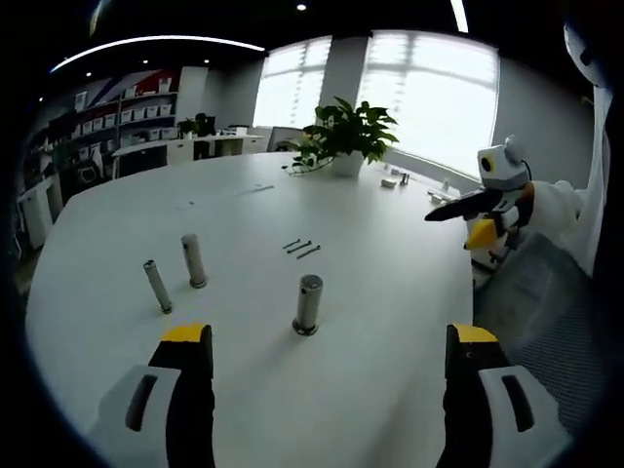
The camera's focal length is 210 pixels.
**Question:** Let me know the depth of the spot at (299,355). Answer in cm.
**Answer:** 17 cm

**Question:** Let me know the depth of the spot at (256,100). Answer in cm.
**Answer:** 345 cm

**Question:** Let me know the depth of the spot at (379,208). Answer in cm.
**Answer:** 59 cm

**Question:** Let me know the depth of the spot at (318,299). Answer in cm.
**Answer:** 18 cm

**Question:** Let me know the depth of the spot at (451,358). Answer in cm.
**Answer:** 7 cm

